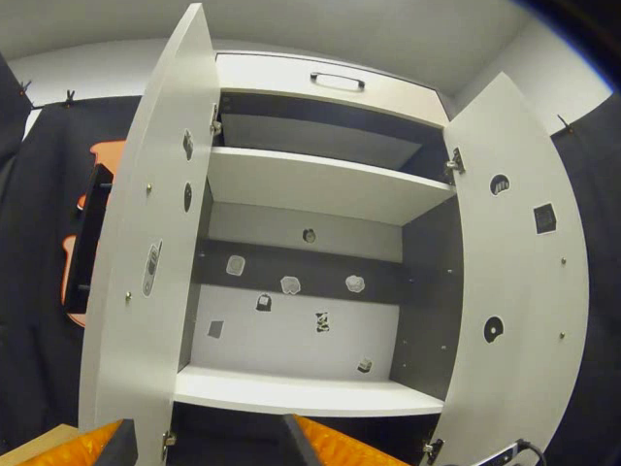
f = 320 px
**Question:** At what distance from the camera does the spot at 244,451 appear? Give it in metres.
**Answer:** The spot at 244,451 sits about 0.522 m away.

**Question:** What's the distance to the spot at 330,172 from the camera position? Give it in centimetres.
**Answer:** 59.0 cm.

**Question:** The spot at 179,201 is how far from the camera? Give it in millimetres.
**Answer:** 335 mm from the camera.

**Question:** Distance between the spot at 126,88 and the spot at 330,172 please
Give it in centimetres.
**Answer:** I'd say 101.6 cm.

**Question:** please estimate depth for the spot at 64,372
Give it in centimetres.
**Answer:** 65.3 cm, roughly.

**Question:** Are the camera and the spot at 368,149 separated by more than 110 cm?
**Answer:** Nope

